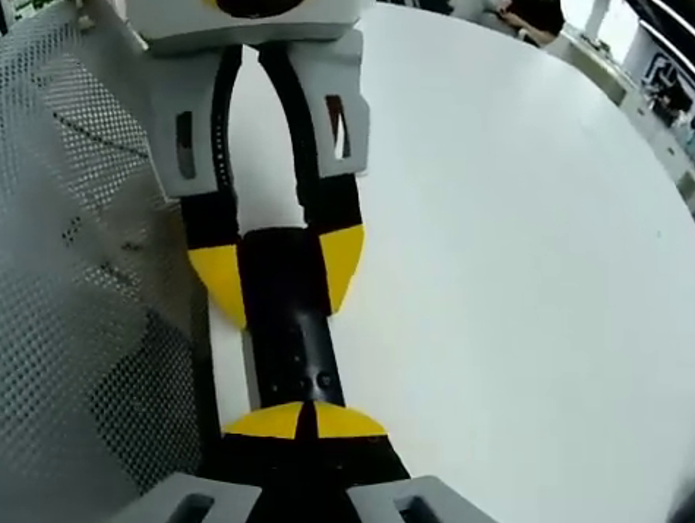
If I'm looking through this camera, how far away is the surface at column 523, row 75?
Close to 44 centimetres.
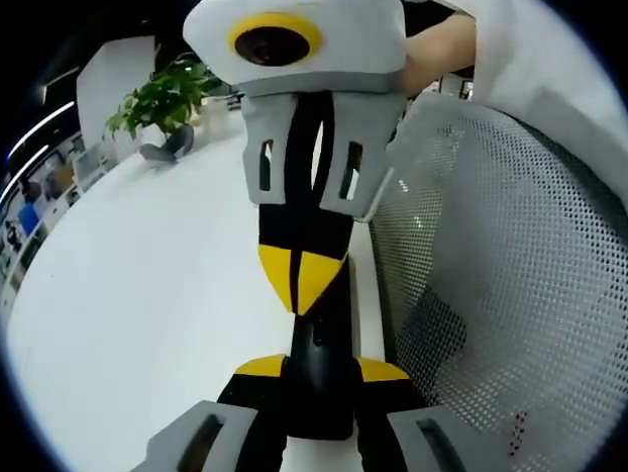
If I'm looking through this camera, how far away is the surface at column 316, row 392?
Close to 10 centimetres.
